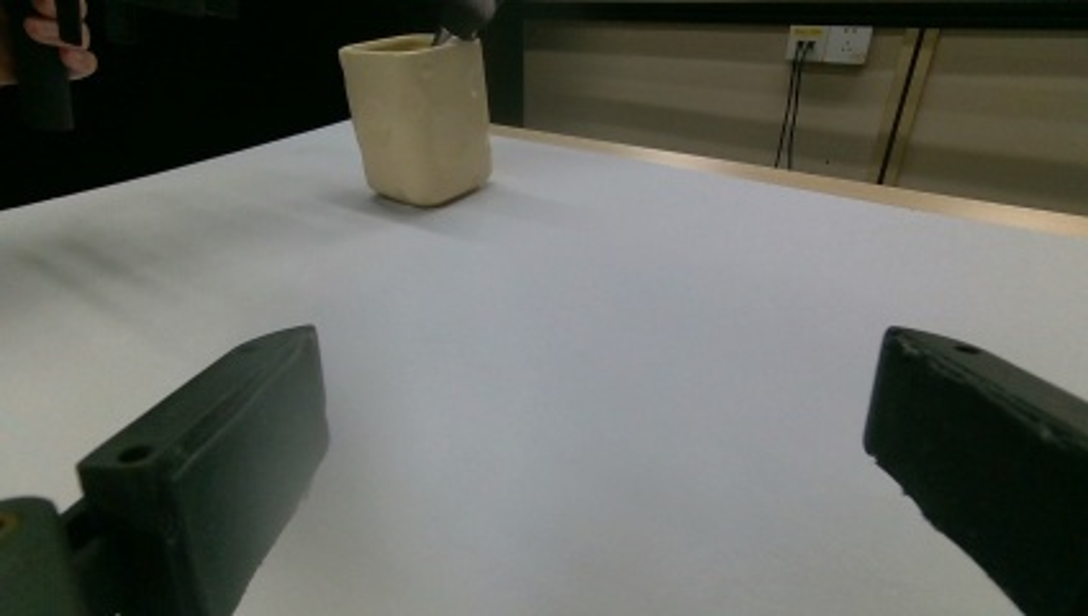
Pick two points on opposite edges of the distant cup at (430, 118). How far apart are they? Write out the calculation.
Physical size ~ 9.9 cm
Opposite edges: (355, 129), (490, 110)
Size in the image = sqrt((490 - 355)**2 + (129 - 110)**2) = 136 px
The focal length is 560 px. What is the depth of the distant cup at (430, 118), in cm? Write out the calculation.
Distance from the camera = focal length * physical size / size in the image = 560 * 9.9 / 136 = 40.8 cm
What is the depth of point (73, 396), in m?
0.247
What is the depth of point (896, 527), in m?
0.172
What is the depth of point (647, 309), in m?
0.284
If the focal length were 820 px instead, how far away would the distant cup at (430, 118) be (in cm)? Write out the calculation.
Distance from the camera = focal length * physical size / size in the image = 820 * 9.9 / 136 = 59.7 cm
